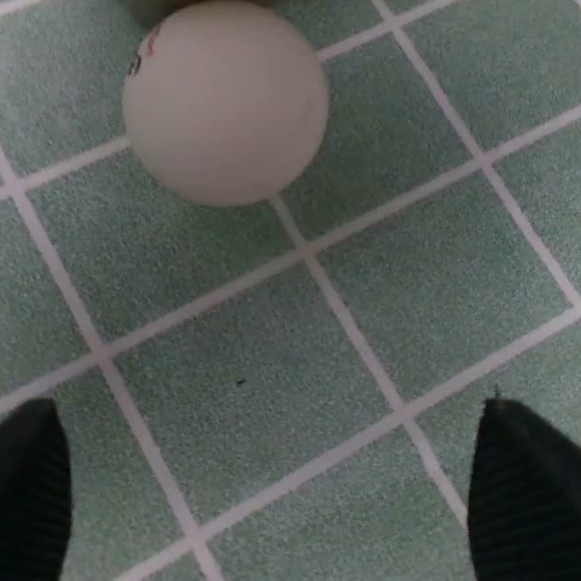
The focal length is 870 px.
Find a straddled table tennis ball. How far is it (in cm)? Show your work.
Location: (227, 83)
Opposite edges: (123, 103), (327, 103)
Size in the image = 327 − 123 = 204 px
Physical size ≈ 3.9 cm
Depth = focal length × physical size ÷ size in the image = 870 × 3.9 ÷ 204 = 16.6 cm
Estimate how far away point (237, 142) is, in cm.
15.9
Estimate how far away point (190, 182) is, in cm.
16.6
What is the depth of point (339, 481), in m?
0.172
